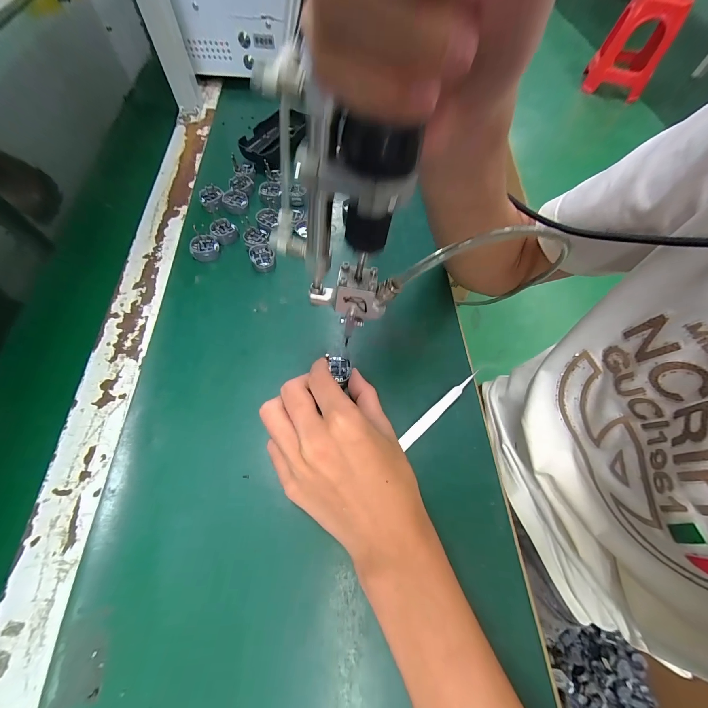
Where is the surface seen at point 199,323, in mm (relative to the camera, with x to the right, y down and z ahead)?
(-148, -30, 290)

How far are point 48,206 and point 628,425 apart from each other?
5.174 feet

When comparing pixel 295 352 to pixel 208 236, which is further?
pixel 208 236

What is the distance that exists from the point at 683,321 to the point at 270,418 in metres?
0.291

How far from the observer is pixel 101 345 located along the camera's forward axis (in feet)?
0.901

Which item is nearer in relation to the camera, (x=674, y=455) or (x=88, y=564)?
(x=88, y=564)

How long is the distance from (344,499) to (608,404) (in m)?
0.253

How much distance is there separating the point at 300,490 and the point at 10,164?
1.387m

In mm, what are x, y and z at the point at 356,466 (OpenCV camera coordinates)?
(2, 66, 177)

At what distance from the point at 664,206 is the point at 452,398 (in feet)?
0.621

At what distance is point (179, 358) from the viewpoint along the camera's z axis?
272mm

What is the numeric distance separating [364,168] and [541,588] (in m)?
0.479

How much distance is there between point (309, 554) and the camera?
0.683 feet

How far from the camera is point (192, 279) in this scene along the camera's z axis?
0.314 meters

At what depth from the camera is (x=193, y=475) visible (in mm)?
235

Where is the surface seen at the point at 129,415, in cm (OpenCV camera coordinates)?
(-17.9, 4.9, 24.1)

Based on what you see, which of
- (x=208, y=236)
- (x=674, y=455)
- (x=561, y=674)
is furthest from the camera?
(x=561, y=674)

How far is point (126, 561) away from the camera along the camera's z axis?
0.200m

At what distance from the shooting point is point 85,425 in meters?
0.242

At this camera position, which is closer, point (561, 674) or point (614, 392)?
point (614, 392)

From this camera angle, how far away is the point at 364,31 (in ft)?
0.281

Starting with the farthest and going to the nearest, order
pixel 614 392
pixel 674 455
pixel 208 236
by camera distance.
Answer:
pixel 208 236
pixel 614 392
pixel 674 455

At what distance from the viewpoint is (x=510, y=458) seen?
0.368 m
